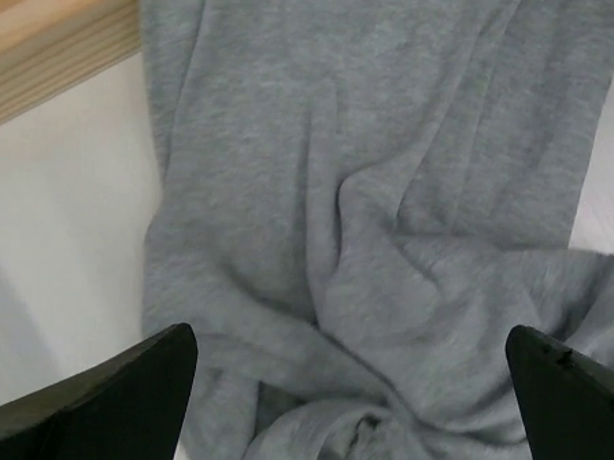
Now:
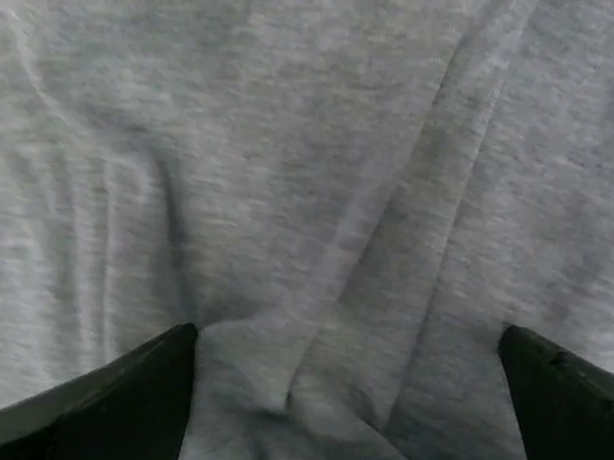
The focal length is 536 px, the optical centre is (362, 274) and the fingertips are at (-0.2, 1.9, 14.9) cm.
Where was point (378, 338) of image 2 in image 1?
[445, 177]
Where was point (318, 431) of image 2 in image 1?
[416, 228]
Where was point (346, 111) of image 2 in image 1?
[428, 64]
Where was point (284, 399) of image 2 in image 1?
[398, 209]
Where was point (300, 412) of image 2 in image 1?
[407, 217]
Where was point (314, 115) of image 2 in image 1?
[412, 66]
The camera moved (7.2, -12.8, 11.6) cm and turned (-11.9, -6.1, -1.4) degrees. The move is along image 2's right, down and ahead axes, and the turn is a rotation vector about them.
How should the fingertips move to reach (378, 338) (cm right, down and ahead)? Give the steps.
Same point in image 1: (445, 177)
Lens distortion: small
Corrected for the turn = (445, 177) rotated by (11.9, 6.1, 1.4) degrees = (516, 55)
Shift in y = 55 - 338 = -283 px
Pixels from centre = 55 - 274 = -219 px
Depth = (focal length · move down - pixels from centre · move ahead) / shift = (536 · (-12.8) - (-219) · 11.6) / (-283) = (-6860.8 - (-2540.4)) / (-283) = -4320.4 / (-283) = 15.3 cm
Right of the camera = (x - centre x) · depth / focal length = (378 - 362) · 15.3 / 536 = 0.5 cm
Down from the camera = (y - centre y) · depth / focal length = (338 - 274) · 15.3 / 536 = 1.8 cm
Offset = (right, down, depth) - fingertips = (0.5, 1.8, 15.3) - (-0.2, 1.9, 14.9) = (0.7, -0.1, 0.4) cm
Between the fingers? yes
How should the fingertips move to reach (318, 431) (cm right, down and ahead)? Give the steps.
Same point in image 1: (416, 228)
Lens distortion: small
Corrected for the turn = (416, 228) rotated by (11.9, 6.1, 1.4) degrees = (481, 112)
Shift in y = 112 - 431 = -319 px
Pixels from centre = 112 - 274 = -162 px
Depth = (focal length · move down - pixels from centre · move ahead) / shift = (536 · (-12.8) - (-162) · 11.6) / (-319) = (-6860.8 - (-1879.2)) / (-319) = -4981.6 / (-319) = 15.6 cm
Right of the camera = (x - centre x) · depth / focal length = (318 - 362) · 15.6 / 536 = -1.3 cm
Down from the camera = (y - centre y) · depth / focal length = (431 - 274) · 15.6 / 536 = 4.6 cm
Offset = (right, down, depth) - fingertips = (-1.3, 4.6, 15.6) - (-0.2, 1.9, 14.9) = (-1.1, 2.7, 0.7) cm
Between the fingers? no
